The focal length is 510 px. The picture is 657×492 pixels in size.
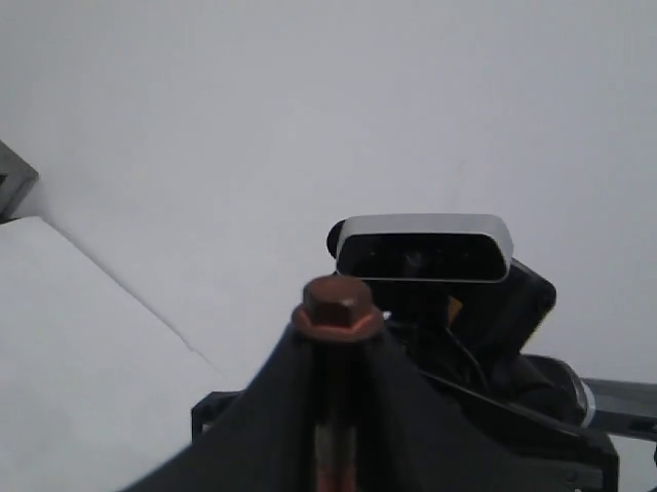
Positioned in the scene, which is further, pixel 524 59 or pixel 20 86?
pixel 20 86

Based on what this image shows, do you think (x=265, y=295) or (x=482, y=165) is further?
(x=265, y=295)

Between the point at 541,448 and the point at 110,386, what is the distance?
515 millimetres

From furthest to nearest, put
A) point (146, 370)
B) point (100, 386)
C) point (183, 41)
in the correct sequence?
point (183, 41)
point (146, 370)
point (100, 386)

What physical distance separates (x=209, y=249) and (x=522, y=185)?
1.469ft

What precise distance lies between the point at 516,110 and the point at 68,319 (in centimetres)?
62.2

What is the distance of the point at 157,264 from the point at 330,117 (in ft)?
1.117

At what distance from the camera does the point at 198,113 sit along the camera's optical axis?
0.731 metres

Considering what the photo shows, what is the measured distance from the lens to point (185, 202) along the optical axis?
750 millimetres

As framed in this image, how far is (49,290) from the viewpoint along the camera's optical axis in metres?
0.647

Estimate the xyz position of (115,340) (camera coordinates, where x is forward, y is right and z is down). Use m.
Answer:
(0.654, -0.274, 0.150)

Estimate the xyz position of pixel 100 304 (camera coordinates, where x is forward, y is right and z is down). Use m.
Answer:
(0.696, -0.312, 0.110)

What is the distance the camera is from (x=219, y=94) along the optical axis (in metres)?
0.722

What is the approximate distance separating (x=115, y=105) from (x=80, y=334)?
336 mm

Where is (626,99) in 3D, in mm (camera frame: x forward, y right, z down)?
(638, 370, -155)

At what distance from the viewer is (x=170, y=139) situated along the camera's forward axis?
742mm

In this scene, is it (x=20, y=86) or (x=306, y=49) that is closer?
(x=306, y=49)

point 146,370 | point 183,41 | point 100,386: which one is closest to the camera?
point 100,386

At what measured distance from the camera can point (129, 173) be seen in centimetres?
75.8

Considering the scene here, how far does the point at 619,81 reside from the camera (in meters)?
0.636

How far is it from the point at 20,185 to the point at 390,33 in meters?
0.574

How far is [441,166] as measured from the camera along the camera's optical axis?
27.00 inches

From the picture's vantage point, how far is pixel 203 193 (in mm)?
744
